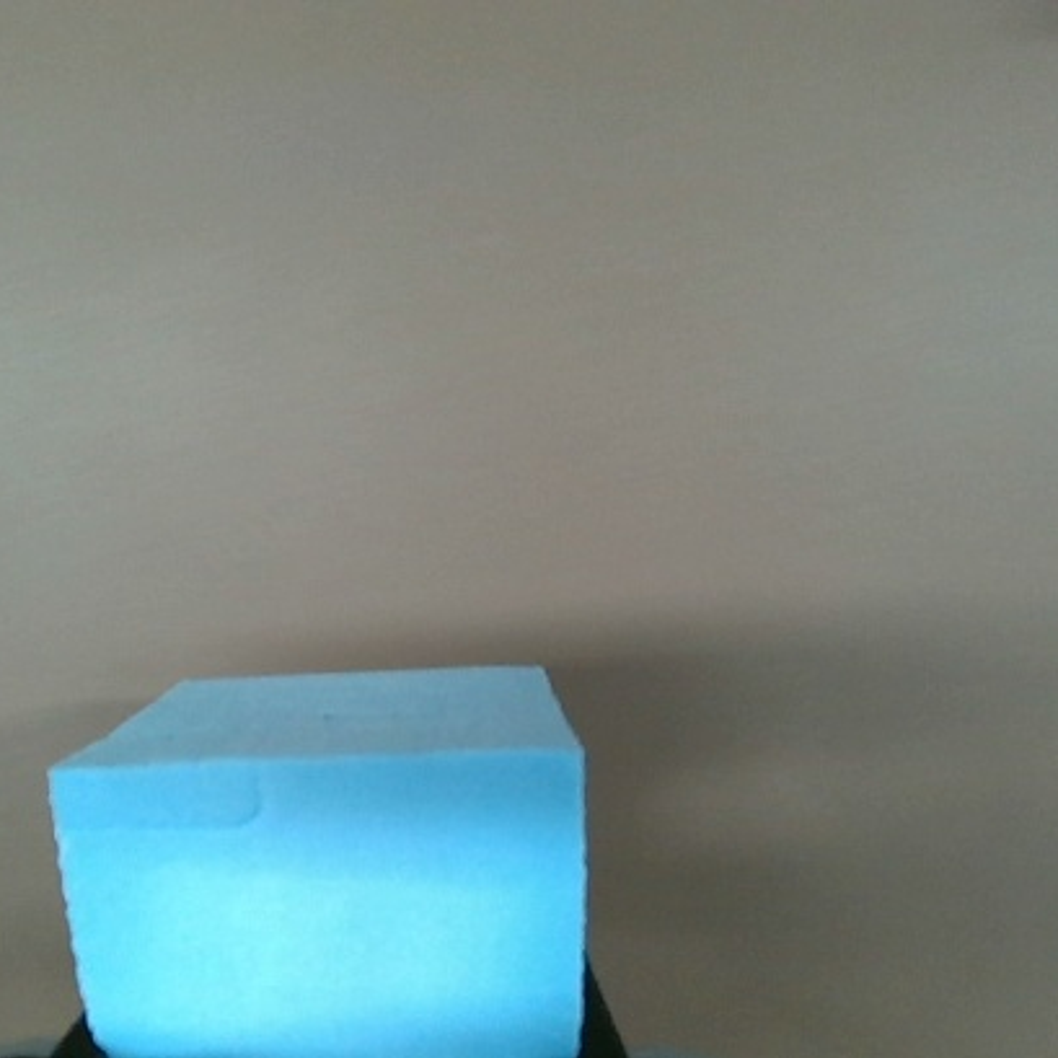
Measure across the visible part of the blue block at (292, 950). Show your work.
True span: about 5.8 cm
Endpoints: (75, 957), (582, 942)
Span in pixels = sqrt((582 - 75)^2 + (957 - 942)^2) = 507 px
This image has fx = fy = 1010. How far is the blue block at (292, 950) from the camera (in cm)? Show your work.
Distance = focal length * true span / span in pixels = 1010 * 5.8 / 507 = 11.6 cm
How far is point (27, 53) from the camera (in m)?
0.203
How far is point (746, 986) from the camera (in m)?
0.230
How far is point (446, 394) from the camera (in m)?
0.214
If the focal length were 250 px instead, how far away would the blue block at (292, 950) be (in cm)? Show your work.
Distance = focal length * true span / span in pixels = 250 * 5.8 / 507 = 2.9 cm
